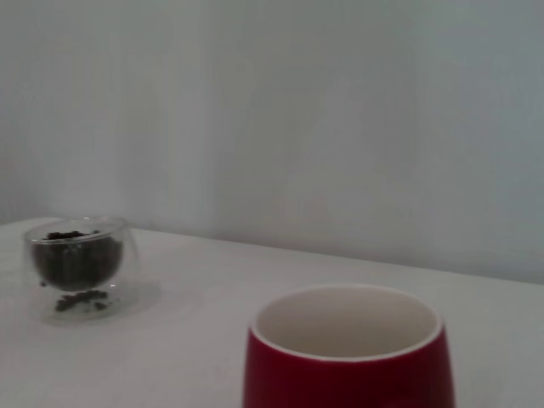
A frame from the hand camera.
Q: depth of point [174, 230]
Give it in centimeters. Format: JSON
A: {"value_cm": 71.7}
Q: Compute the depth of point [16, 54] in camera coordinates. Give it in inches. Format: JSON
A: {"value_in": 31.6}
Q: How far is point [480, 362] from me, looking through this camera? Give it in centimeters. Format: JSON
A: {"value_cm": 36.6}
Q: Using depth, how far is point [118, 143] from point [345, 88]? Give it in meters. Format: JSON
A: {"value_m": 0.352}
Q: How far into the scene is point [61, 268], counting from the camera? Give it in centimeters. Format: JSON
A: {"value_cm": 42.7}
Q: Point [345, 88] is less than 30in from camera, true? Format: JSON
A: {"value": true}
